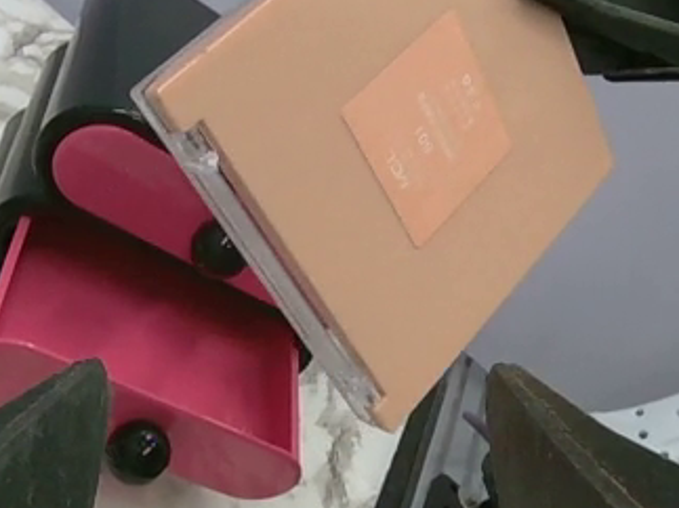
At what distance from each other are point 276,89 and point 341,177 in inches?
0.95

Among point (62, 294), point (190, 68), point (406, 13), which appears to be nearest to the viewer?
point (190, 68)

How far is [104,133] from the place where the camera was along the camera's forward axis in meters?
0.38

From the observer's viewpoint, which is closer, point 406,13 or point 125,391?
point 406,13

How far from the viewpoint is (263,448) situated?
40.3 centimetres

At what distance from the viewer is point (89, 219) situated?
0.41 m

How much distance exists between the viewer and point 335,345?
0.18 m

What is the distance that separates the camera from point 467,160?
0.653 feet

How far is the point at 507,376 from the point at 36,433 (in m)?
0.07

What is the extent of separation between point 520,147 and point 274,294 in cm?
7.6

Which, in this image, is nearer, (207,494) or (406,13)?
(406,13)

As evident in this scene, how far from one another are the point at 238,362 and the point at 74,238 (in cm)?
11.7

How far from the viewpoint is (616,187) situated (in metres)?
0.77

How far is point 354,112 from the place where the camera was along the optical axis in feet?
0.58

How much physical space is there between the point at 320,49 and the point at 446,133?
40 mm

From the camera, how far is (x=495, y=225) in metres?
0.21

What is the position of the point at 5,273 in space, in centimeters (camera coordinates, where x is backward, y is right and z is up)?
(-37.7, -15.4, -0.9)

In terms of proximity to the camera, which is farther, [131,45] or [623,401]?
[623,401]

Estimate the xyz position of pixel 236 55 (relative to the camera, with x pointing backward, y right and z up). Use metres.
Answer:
(-0.158, -0.020, 0.038)

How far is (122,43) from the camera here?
0.43 meters

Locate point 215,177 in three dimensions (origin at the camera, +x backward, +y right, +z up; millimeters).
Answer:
(-161, -24, 15)

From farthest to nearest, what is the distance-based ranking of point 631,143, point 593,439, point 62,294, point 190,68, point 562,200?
point 631,143 > point 62,294 > point 562,200 > point 190,68 > point 593,439
